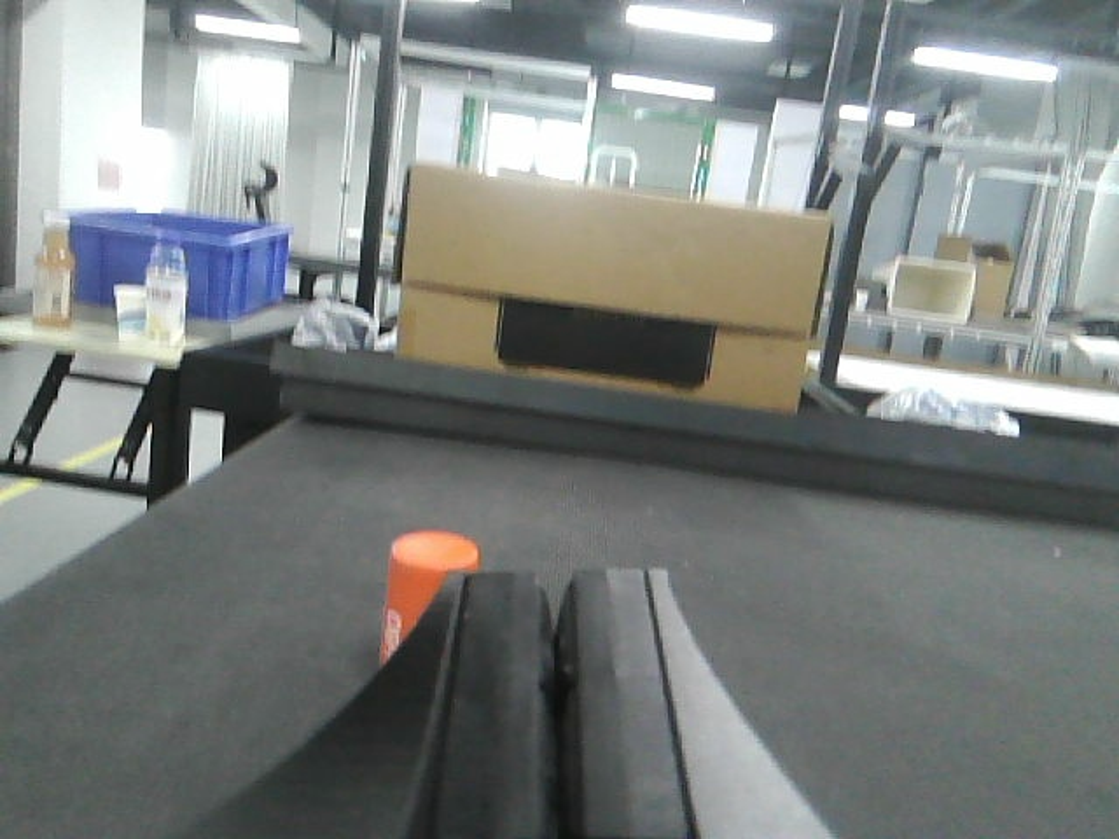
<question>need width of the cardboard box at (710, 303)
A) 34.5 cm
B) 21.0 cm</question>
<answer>B)</answer>
